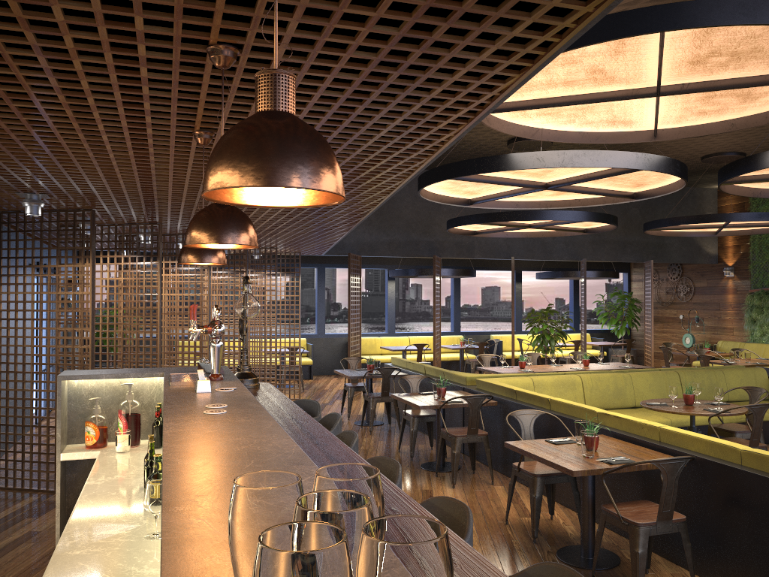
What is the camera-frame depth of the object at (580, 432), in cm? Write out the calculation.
Edge pixels: (580, 419), (580, 444)
True size parallel to the image plane ≈ 19.0 cm
Size in the image = 444 − 419 = 25 px
Focal length ≈ 670 px
Distance = focal length × true size / size in the image = 670 × 19.0 / 25 = 509.2 cm
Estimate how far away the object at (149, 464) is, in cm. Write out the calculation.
Edge pixels: (148, 435), (146, 484)
True size parallel to the image plane ≈ 22.5 cm
Size in the image = √((148 − 146)² + (484 − 435)²) = 49 px
Distance = focal length × true size / size in the image = 670 × 22.5 / 49 = 307.7 cm
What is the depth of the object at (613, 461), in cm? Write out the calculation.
Edge pixels: (598, 461), (632, 459)
True size parallel to the image plane ≈ 23.4 cm
Size in the image = √((632 − 598)² + (461 − 459)²) = 34 px
Distance = focal length × true size / size in the image = 670 × 23.4 / 34 = 461.1 cm
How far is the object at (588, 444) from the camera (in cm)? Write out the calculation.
Edge pixels: (589, 432), (586, 457)
True size parallel to the image plane ≈ 17.9 cm
Size in the image = √((589 − 586)² + (457 − 432)²) = 25 px
Distance = focal length × true size / size in the image = 670 × 17.9 / 25 = 479.7 cm
